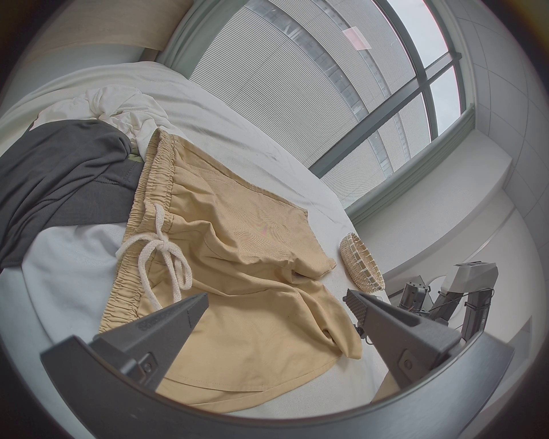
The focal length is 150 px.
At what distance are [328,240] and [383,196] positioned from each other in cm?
155.8

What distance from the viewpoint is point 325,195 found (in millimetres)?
1048

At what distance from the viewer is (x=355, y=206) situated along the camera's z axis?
1.678 metres

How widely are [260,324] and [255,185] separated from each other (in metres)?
0.333

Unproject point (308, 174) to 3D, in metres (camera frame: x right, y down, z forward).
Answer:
(0.259, -0.344, 1.081)

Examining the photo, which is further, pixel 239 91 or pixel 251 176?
pixel 239 91

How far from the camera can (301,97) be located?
939 mm

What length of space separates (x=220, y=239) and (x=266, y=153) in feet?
1.889

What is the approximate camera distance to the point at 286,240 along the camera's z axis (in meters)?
0.341

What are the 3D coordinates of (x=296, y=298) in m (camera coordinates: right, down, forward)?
(0.037, 0.128, 0.222)

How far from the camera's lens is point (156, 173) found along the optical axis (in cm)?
13.6

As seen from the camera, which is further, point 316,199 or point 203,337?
point 316,199

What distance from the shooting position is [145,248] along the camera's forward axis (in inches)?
4.03

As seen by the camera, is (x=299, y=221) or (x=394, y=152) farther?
(x=394, y=152)

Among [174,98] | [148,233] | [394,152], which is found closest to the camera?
[148,233]

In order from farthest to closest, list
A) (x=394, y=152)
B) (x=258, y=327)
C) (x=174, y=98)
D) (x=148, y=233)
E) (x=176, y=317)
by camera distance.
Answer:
(x=394, y=152) → (x=174, y=98) → (x=258, y=327) → (x=148, y=233) → (x=176, y=317)

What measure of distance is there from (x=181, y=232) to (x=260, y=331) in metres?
0.170

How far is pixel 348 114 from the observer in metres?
1.084

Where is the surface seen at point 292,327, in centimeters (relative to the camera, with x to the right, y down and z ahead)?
(3.1, 18.2, 21.6)

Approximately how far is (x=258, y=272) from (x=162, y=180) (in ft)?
0.553

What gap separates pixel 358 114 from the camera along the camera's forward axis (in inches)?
42.57

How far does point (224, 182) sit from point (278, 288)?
226mm

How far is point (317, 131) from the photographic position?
46.71 inches
